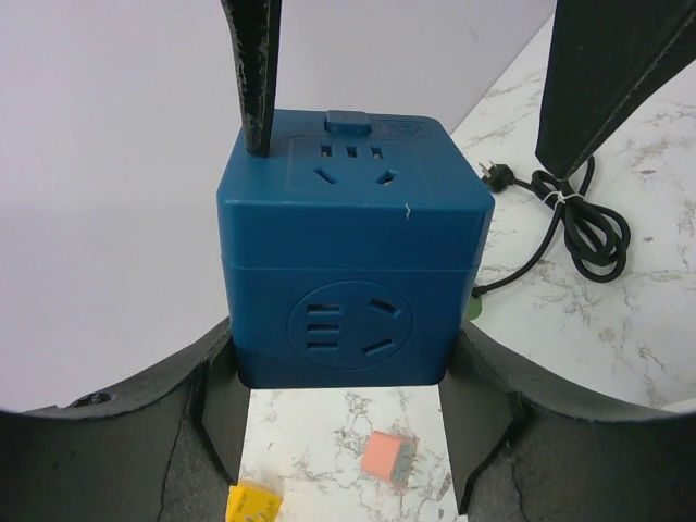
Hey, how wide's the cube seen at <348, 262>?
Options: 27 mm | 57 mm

57 mm

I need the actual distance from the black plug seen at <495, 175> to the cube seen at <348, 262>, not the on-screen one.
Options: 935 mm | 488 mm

488 mm

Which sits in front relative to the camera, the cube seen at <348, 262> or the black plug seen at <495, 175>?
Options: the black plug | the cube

the cube

